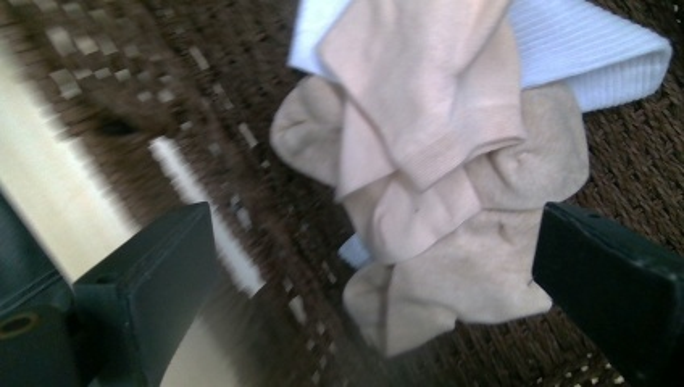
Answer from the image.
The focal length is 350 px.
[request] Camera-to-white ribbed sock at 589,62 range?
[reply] 16.7 centimeters.
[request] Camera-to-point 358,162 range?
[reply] 17.4 centimeters.
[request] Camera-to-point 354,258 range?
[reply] 20.4 centimeters.
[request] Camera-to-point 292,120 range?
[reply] 19.8 centimeters.
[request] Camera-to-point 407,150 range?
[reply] 16.3 centimeters.
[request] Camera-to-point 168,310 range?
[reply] 7.2 centimeters.
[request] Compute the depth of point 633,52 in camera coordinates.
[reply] 16.2 centimeters.
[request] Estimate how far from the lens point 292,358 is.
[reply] 14.6 centimeters.
